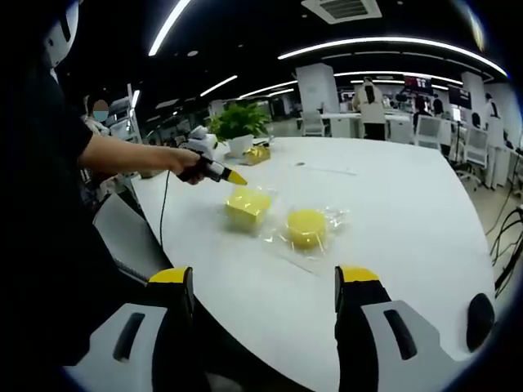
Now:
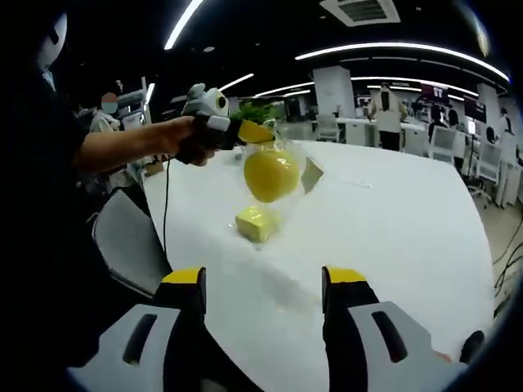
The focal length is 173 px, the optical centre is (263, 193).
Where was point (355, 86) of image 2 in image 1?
[339, 82]
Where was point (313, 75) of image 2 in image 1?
[296, 73]
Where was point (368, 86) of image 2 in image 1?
[351, 82]
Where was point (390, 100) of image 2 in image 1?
[374, 93]
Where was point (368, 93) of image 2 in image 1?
[352, 88]
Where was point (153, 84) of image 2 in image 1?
[138, 91]
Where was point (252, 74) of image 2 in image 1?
[236, 76]
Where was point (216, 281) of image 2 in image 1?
[216, 269]
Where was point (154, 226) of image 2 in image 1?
[149, 226]
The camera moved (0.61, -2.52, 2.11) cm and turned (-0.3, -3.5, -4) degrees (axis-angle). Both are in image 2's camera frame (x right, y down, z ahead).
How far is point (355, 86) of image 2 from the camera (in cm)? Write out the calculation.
In image 1: (339, 82)
Lens distortion: too large to triangulate
Depth by eye ≈ 448.4 cm
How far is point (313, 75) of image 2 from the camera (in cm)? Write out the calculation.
In image 1: (296, 73)
Lens distortion: too large to triangulate
Depth by eye ≈ 449.3 cm
